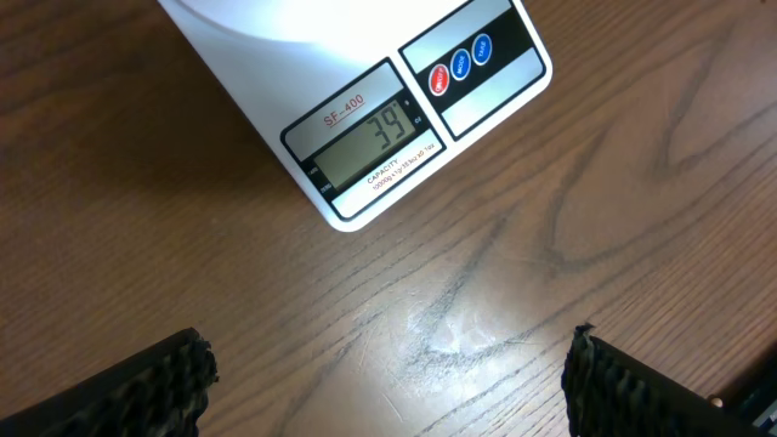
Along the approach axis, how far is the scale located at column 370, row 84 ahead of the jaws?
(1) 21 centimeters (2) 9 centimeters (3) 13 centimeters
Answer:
(3)
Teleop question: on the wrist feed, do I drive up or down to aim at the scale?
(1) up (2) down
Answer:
(1)
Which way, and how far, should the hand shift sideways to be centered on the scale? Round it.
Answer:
Left by 1 centimeter.
